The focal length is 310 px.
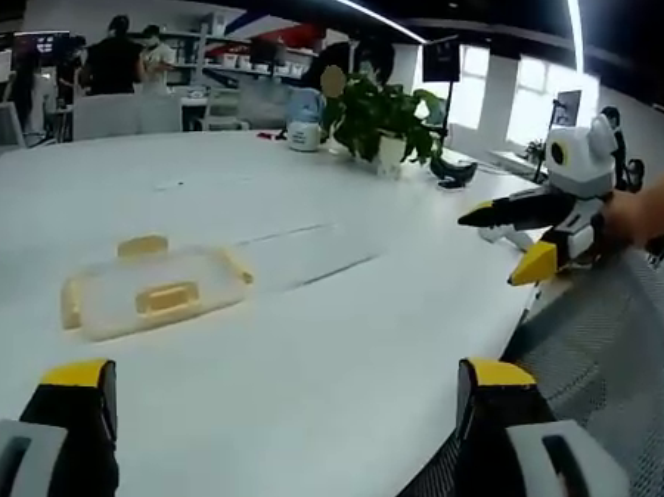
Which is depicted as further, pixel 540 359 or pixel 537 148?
pixel 537 148

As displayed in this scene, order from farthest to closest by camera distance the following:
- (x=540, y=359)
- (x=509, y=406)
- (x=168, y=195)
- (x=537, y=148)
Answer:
(x=537, y=148)
(x=168, y=195)
(x=540, y=359)
(x=509, y=406)

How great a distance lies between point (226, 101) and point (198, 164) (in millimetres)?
2245

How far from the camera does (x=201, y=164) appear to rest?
2.280 feet

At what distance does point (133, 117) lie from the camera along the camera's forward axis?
0.91 m

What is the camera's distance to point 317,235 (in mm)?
468

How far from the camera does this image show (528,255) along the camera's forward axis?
22.0 centimetres

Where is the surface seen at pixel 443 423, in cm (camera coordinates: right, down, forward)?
(9.2, 14.2, 21.2)

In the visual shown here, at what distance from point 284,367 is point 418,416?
4.59 inches

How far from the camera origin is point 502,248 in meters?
0.56

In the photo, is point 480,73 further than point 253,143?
Yes

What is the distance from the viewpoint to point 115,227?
363 mm

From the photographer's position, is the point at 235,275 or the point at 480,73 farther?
the point at 480,73

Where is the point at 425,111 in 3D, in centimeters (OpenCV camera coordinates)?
(28.3, -39.1, 82.4)

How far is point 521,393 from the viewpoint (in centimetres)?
7.7

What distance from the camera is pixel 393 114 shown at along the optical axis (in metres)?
0.79

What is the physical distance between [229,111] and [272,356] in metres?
2.78

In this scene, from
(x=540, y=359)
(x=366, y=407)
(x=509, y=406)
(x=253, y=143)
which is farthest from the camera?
(x=253, y=143)

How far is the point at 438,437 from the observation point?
200mm

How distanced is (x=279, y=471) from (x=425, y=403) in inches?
5.09

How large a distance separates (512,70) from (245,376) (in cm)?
606.3

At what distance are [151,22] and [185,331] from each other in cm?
569.9

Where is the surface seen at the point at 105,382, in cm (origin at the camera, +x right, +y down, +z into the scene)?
(-7.1, 4.6, 7.5)
